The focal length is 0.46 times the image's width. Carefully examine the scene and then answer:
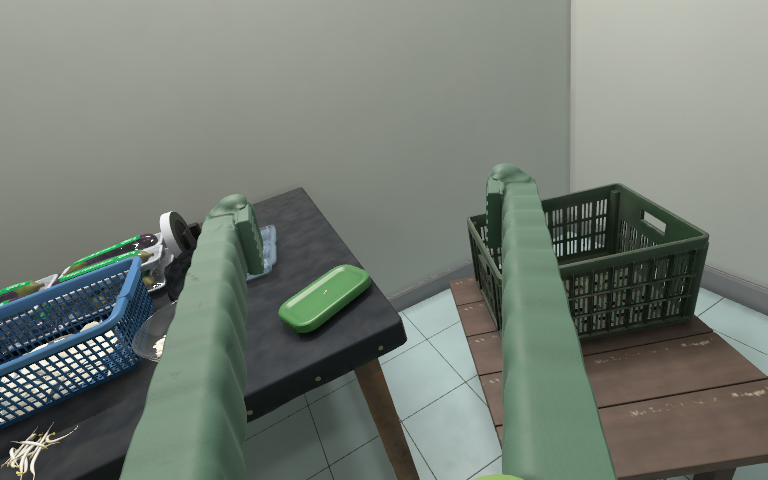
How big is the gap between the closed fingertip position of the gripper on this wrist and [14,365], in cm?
65.0

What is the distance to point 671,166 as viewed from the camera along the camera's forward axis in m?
1.402

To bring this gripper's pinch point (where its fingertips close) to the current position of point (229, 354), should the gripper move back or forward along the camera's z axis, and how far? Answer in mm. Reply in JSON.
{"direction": "back", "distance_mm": 123}

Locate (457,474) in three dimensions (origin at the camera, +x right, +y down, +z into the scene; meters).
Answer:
(0.216, 0.690, 1.079)

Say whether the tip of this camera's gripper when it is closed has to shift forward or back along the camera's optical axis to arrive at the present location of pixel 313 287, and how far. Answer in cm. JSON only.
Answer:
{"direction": "forward", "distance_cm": 45.9}

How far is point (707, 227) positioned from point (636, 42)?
73.4cm

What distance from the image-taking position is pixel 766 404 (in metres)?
0.680

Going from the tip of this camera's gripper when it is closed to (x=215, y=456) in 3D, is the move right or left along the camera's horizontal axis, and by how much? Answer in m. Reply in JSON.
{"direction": "left", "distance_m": 0.027}

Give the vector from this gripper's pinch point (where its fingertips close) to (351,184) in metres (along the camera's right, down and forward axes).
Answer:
(-0.121, -0.200, 1.218)

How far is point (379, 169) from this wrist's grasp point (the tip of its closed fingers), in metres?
1.267

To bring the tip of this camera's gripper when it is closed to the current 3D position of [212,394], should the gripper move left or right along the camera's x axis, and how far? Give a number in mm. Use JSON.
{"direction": "left", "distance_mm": 34}

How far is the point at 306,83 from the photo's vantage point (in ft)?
4.117

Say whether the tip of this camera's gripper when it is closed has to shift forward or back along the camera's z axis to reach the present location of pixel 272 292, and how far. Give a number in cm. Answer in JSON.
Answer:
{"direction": "forward", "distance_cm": 52.6}

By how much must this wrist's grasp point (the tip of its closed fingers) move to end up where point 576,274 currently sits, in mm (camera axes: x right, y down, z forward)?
(421, 93, 556)

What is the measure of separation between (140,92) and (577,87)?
1.703 meters

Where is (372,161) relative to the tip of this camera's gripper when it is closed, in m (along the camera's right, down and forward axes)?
(-0.038, -0.291, 1.216)

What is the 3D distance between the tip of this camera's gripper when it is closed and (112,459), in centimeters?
54.0

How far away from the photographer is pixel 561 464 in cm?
6.3

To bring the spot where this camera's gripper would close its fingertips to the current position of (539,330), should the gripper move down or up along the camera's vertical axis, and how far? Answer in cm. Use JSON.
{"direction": "down", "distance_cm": 4.2}

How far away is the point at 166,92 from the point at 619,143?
5.655ft
